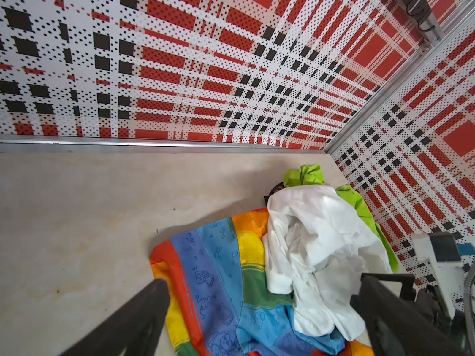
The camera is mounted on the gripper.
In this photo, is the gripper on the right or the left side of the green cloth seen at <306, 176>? Left
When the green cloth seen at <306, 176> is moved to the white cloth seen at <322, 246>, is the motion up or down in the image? Down
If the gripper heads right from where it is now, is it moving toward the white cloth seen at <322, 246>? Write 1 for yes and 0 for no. 1
